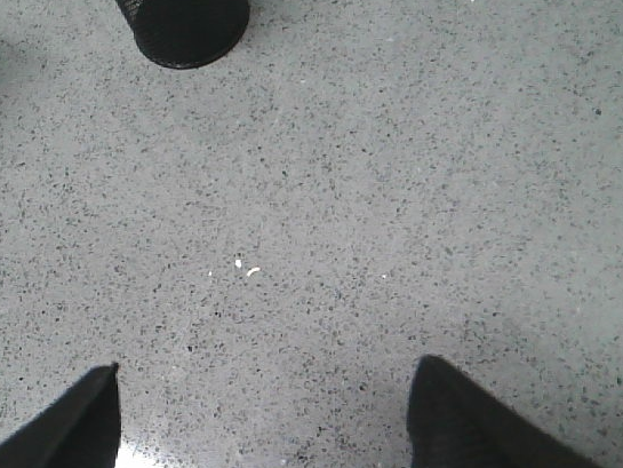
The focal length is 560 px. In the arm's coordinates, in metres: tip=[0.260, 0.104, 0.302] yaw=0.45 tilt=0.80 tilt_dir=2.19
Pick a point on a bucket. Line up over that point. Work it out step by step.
Bucket: at (180, 22)
Going straight down, the gripper lands at: (338, 460)
Offset right in the image ≈ -0.077 m
Offset up in the image ≈ 0.267 m
Image right, in the arm's axes = (cos(yaw), sin(yaw)) = (cos(0.45), sin(0.45)) = (0.900, 0.435)
Image up, in the arm's axes = (-sin(yaw), cos(yaw)) = (-0.435, 0.900)
Move = offset right · image right + offset up · image up = -0.077 · (0.900, 0.435) + 0.267 · (-0.435, 0.900) = (-0.185, 0.207) m
Target = tip + move = (0.260, 0.104) + (-0.185, 0.207) = (0.075, 0.311) m
Distance to move = √((-0.185)² + 0.207²) = 0.278 m
Lined up before moving (within 0.02 m)? 0.278 ≥ 0.02, so no
